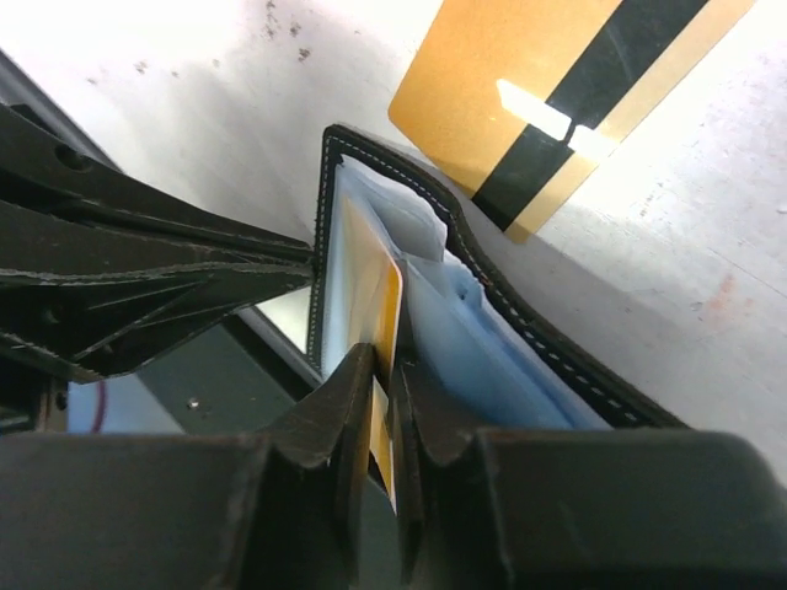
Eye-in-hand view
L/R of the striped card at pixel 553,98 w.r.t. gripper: Right
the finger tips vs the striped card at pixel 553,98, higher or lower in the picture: Lower
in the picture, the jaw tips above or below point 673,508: Above
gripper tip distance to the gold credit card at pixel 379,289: 2 centimetres
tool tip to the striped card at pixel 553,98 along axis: 2 centimetres
